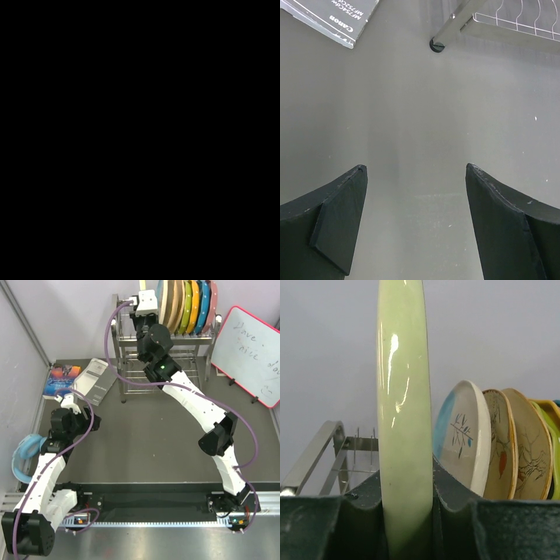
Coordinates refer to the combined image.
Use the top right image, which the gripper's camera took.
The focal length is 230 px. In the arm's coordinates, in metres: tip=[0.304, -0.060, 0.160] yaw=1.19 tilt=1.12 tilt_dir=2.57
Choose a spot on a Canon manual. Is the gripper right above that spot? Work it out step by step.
Canon manual: at (335, 18)
Going straight down, the gripper lands at: (374, 180)
Offset right in the picture ≈ -0.061 m
Offset up in the picture ≈ 0.198 m
Picture right, in the arm's axes = (cos(yaw), sin(yaw)) = (cos(1.19), sin(1.19)) = (0.372, 0.928)
Picture up, in the arm's axes = (-sin(yaw), cos(yaw)) = (-0.928, 0.372)
Move = offset right · picture right + offset up · picture up = -0.061 · (0.372, 0.928) + 0.198 · (-0.928, 0.372) = (-0.206, 0.017) m
New position = tip + move = (0.304, -0.060) + (-0.206, 0.017) = (0.098, -0.043) m
Length of the move = √((-0.206)² + 0.017²) = 0.207 m
Lined up (within 0.02 m)? 0.207 ≥ 0.02, so no
